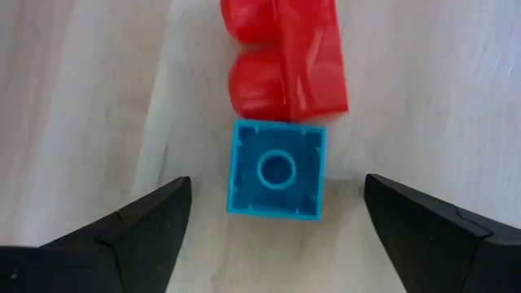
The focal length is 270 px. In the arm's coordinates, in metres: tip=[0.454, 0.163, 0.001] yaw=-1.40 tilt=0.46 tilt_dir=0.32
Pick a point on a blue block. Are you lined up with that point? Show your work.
Blue block: pixel (277, 169)
Where the gripper would land: (284, 191)
Error right in the image ~ -0.003 m
Error up in the image ~ 0.009 m
Image right, in the arm's axes = (cos(yaw), sin(yaw)) = (cos(-1.40), sin(-1.40)) = (0.170, -0.985)
Image up, in the arm's axes = (-sin(yaw), cos(yaw)) = (0.985, 0.170)
Move = error right * image right + error up * image up = -0.003 * (0.170, -0.985) + 0.009 * (0.985, 0.170) = (0.008, 0.004) m
Goal = tip + move = (0.454, 0.163) + (0.008, 0.004) = (0.462, 0.167) m
Distance to move = sqrt(0.008**2 + 0.004**2) = 0.009 m
Lined up (within 0.02 m)? 0.009 < 0.02, so yes
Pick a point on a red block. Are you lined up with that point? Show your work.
Red block: pixel (284, 56)
Where the gripper would land: (284, 191)
Error right in the image ~ 0.000 m
Error up in the image ~ 0.046 m
Image right, in the arm's axes = (cos(yaw), sin(yaw)) = (cos(-1.40), sin(-1.40)) = (0.170, -0.985)
Image up, in the arm's axes = (-sin(yaw), cos(yaw)) = (0.985, 0.170)
Move = error right * image right + error up * image up = 0.000 * (0.170, -0.985) + 0.046 * (0.985, 0.170) = (0.045, 0.008) m
Goal = tip + move = (0.454, 0.163) + (0.045, 0.008) = (0.499, 0.171) m
Distance to move = sqrt(0.045**2 + 0.008**2) = 0.046 m
Lined up (within 0.02 m)? 0.046 >= 0.02, so no
